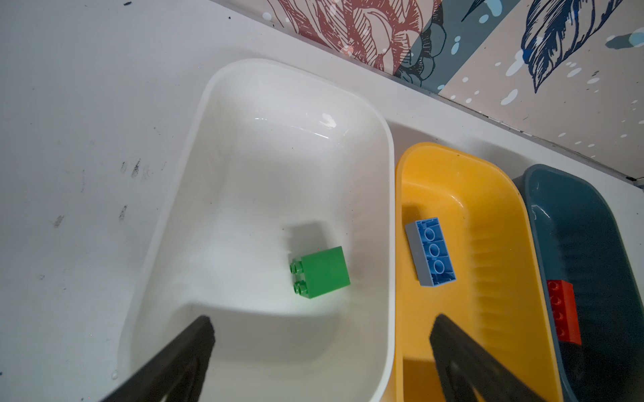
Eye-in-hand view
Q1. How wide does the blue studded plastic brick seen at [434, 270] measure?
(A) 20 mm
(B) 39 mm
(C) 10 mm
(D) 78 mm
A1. (B) 39 mm

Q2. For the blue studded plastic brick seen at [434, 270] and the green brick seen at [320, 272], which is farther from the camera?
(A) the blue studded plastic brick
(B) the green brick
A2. (A) the blue studded plastic brick

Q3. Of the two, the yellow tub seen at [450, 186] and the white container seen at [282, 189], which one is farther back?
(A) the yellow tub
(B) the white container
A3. (A) the yellow tub

